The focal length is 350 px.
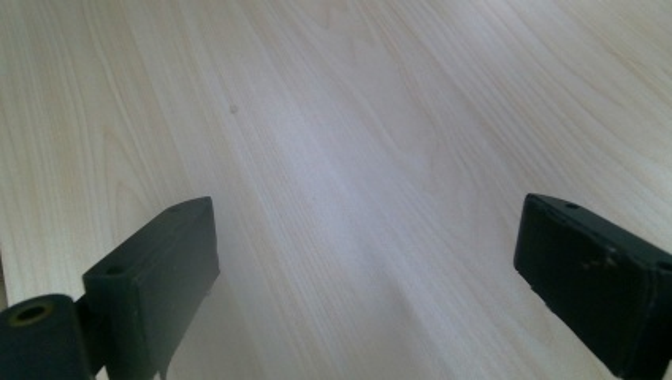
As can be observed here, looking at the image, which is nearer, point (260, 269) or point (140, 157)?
point (260, 269)

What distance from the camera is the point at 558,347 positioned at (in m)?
0.170

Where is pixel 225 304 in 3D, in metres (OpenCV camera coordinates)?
(-0.057, 0.060, 0.178)

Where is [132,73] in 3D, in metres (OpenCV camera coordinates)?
(-0.140, -0.080, 0.236)

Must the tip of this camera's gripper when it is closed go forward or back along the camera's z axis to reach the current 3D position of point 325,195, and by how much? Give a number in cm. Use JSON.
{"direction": "forward", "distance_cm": 8.8}

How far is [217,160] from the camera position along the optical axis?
0.688 feet

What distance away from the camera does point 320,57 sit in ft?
0.786

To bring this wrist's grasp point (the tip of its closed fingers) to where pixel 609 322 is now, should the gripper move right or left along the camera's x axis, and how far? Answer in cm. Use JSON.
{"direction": "right", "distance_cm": 4.7}

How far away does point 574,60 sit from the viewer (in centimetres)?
23.6

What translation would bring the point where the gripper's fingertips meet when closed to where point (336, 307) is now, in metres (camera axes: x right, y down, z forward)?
(-0.008, 0.054, 0.064)

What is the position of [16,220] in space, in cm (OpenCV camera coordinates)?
(-18.3, 1.8, 19.6)

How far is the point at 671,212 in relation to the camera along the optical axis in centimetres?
19.6

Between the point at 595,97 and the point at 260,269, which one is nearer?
the point at 260,269

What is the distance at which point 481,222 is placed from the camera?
0.635ft

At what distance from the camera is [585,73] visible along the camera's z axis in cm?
23.2

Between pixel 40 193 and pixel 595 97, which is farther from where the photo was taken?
pixel 595 97

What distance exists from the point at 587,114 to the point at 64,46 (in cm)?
36.2

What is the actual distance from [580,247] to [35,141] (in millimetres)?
285

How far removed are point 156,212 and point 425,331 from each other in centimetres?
16.1

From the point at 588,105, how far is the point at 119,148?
0.301 meters

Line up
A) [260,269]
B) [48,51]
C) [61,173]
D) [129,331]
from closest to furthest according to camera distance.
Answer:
[129,331] < [260,269] < [61,173] < [48,51]

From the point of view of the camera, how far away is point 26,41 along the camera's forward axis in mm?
248

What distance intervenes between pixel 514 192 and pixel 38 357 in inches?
8.34

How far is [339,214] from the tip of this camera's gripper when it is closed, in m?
0.084

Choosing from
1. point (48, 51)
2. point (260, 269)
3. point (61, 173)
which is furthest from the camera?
point (48, 51)

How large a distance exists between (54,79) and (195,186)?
5.35 inches

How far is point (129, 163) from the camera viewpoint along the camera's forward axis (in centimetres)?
20.9
